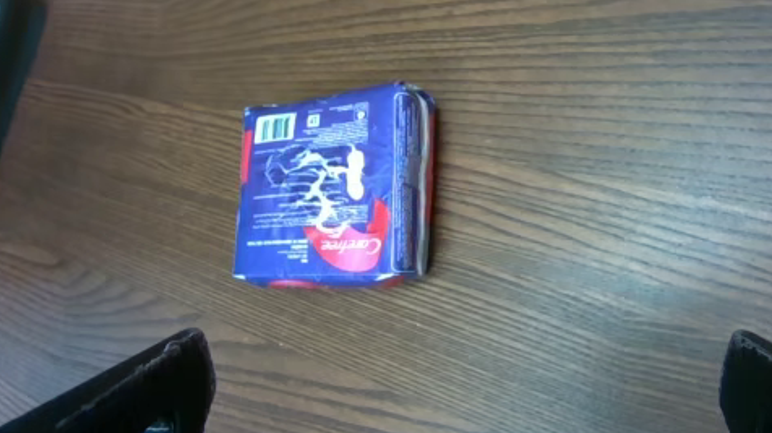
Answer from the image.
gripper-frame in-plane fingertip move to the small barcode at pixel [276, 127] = 12.5 cm left, then 4.9 cm down
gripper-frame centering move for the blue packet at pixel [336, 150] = 8.0 cm left, then 5.4 cm down
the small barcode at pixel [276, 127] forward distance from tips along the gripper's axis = 25.3 cm
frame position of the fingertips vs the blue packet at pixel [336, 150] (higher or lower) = lower
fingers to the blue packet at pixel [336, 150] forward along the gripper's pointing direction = 22.7 cm
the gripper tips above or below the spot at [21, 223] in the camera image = below
